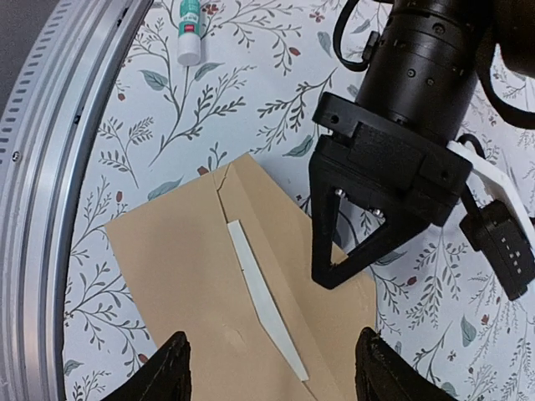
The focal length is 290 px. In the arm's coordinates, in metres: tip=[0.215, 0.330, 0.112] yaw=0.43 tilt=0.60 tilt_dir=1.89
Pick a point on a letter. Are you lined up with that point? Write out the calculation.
Letter: pixel (263, 305)
Spot straight below the gripper: (262, 297)
Offset right in the picture ≈ 0.001 m
Offset up in the picture ≈ -0.006 m
Picture right, in the arm's axes = (cos(yaw), sin(yaw)) = (cos(0.43), sin(0.43)) = (0.909, 0.417)
Picture up, in the arm's axes = (-sin(yaw), cos(yaw)) = (-0.417, 0.909)
Move = offset right × picture right + offset up × picture up = 0.001 × (0.909, 0.417) + (-0.006) × (-0.417, 0.909) = (0.003, -0.005) m
Target = tip + move = (0.215, 0.330) + (0.003, -0.005) = (0.218, 0.325) m
Length of the move = √(0.003² + (-0.005)²) = 0.006 m
Lined up (within 0.02 m)? 0.006 < 0.02, so yes
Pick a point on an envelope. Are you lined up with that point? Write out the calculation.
Envelope: pixel (180, 276)
Spot straight below the gripper: (262, 297)
Offset right in the picture ≈ -0.057 m
Offset up in the picture ≈ 0.015 m
Picture right, in the arm's axes = (cos(yaw), sin(yaw)) = (cos(0.43), sin(0.43)) = (0.909, 0.417)
Picture up, in the arm's axes = (-sin(yaw), cos(yaw)) = (-0.417, 0.909)
Move = offset right × picture right + offset up × picture up = -0.057 × (0.909, 0.417) + 0.015 × (-0.417, 0.909) = (-0.058, -0.010) m
Target = tip + move = (0.215, 0.330) + (-0.058, -0.010) = (0.157, 0.320) m
Length of the move = √((-0.058)² + (-0.010)²) = 0.059 m
Lined up (within 0.02 m)? 0.059 ≥ 0.02, so no
